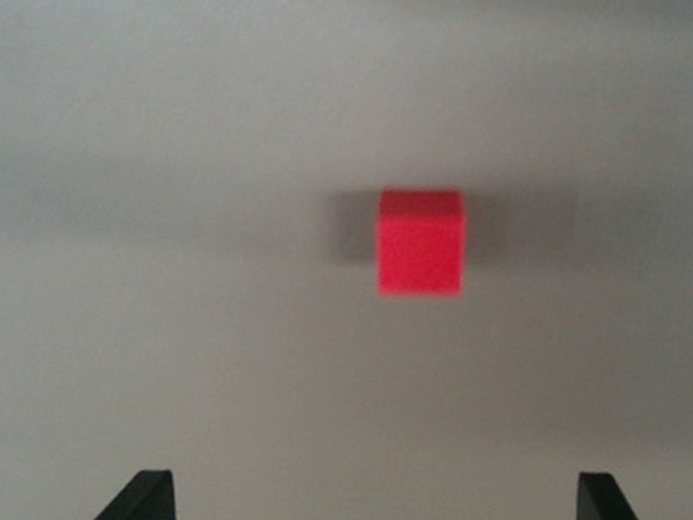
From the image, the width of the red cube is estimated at 3.4 cm.
